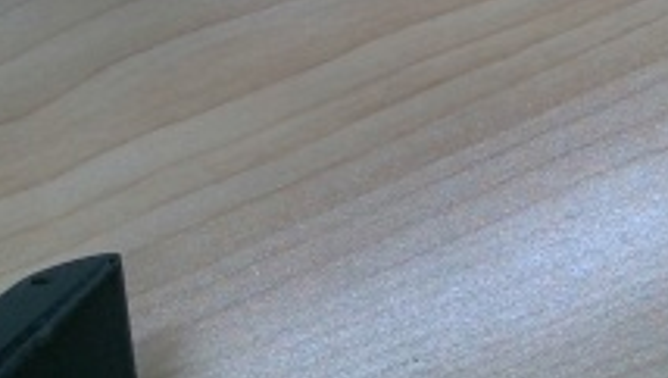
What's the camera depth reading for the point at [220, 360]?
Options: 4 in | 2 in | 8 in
4 in

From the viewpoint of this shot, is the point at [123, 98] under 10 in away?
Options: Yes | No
Yes

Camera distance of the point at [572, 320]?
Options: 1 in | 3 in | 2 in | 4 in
4 in

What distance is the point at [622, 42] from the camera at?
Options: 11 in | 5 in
5 in

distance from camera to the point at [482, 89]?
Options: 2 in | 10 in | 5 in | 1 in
5 in

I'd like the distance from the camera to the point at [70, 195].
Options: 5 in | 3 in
5 in

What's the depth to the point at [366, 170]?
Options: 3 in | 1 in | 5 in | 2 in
5 in

